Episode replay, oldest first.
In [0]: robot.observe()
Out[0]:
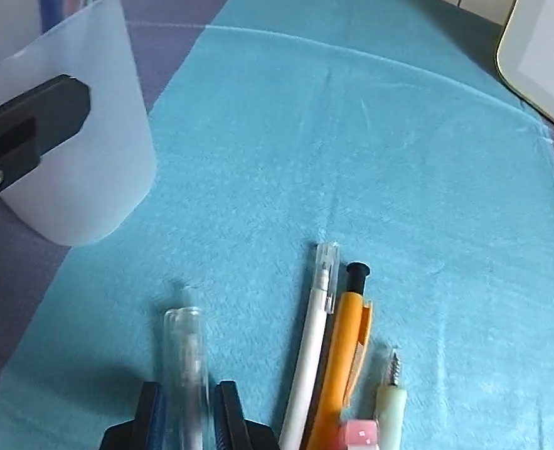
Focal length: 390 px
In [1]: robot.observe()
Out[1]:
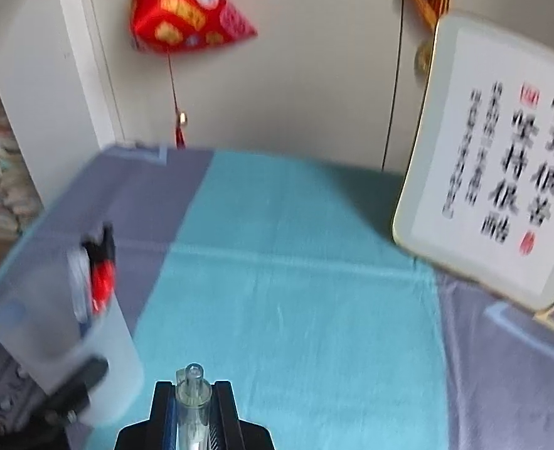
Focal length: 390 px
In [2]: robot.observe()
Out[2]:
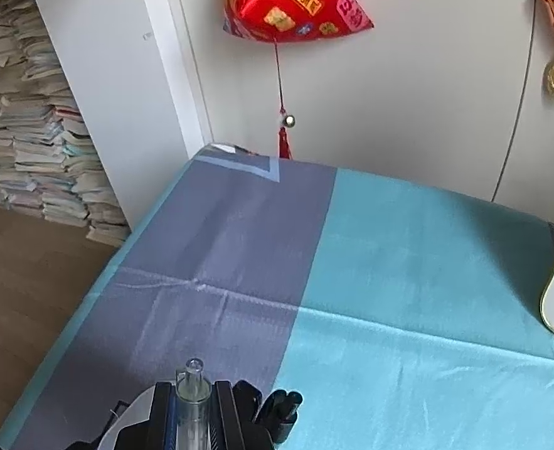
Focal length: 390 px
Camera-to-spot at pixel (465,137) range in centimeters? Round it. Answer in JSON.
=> {"value_cm": 55}
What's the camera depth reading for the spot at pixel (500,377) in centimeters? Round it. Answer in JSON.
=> {"value_cm": 24}
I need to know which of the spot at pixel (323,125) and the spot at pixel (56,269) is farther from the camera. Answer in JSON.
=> {"value": "spot at pixel (56,269)"}
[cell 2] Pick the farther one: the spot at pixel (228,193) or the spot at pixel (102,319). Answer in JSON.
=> {"value": "spot at pixel (228,193)"}
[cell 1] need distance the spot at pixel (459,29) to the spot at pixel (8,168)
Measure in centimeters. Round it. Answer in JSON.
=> {"value_cm": 110}
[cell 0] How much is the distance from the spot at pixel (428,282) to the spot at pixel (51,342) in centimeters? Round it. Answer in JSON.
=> {"value_cm": 16}
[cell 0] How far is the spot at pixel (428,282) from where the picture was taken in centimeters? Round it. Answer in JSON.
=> {"value_cm": 16}
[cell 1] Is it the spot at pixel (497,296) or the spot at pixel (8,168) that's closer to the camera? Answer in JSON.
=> {"value": "spot at pixel (497,296)"}
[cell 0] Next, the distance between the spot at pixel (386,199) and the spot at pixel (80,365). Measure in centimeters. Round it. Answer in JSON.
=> {"value_cm": 15}
